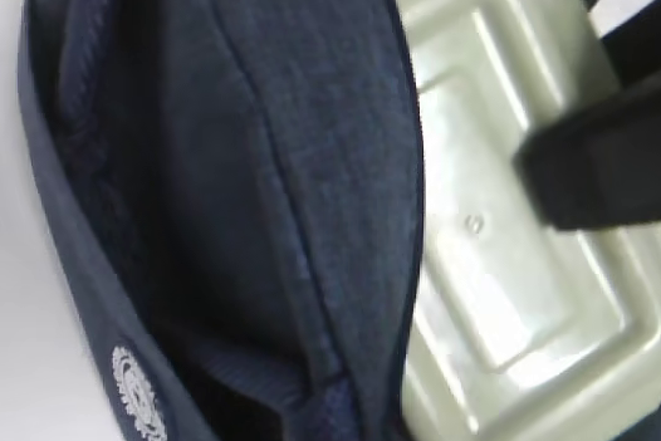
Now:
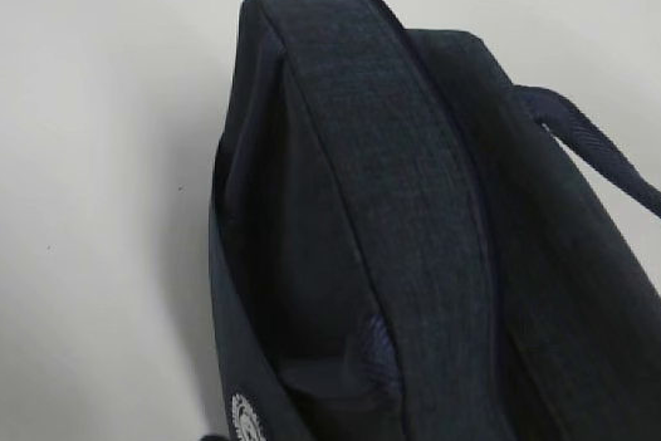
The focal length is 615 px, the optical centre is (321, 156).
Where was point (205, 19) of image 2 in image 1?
out of view
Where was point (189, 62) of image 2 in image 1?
out of view
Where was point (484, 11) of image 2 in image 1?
out of view
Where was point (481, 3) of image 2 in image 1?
out of view
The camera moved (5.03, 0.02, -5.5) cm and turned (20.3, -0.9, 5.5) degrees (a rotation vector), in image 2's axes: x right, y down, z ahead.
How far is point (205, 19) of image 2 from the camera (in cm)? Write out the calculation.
In image 1: out of view, so can't triangulate
Estimated depth ≈ 39.7 cm
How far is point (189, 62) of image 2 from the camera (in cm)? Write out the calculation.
In image 1: out of view, so can't triangulate
Estimated depth ≈ 37.9 cm
